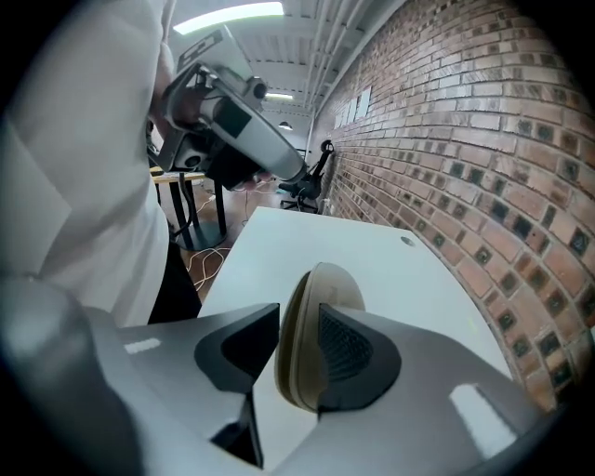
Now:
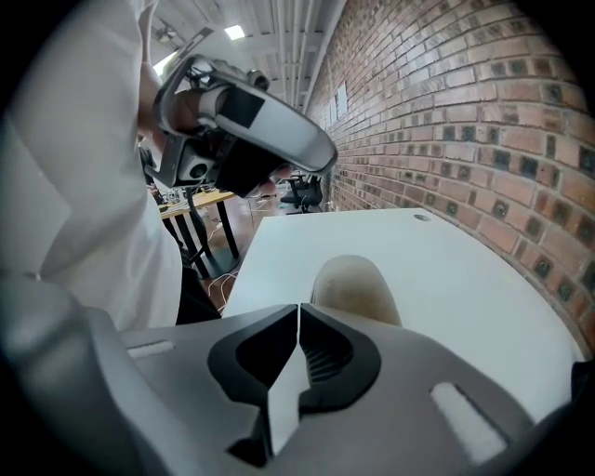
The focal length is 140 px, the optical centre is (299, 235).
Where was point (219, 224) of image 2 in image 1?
[212, 196]
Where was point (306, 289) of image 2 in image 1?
[285, 288]
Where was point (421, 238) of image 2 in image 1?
[401, 261]
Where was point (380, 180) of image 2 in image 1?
[379, 193]
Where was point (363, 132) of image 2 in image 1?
[375, 141]
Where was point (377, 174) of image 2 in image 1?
[378, 186]
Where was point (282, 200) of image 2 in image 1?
[280, 186]
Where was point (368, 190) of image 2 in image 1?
[366, 198]
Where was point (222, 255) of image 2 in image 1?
[210, 228]
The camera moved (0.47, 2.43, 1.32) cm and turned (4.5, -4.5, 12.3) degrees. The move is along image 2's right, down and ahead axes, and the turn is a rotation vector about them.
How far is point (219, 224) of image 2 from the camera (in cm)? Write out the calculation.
Match in image 1: (212, 196)
Lens distortion: too large to triangulate
Depth ≈ 244.2 cm
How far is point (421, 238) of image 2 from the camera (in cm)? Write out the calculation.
Match in image 1: (401, 261)
Lens distortion: too large to triangulate
Depth ≈ 27.3 cm
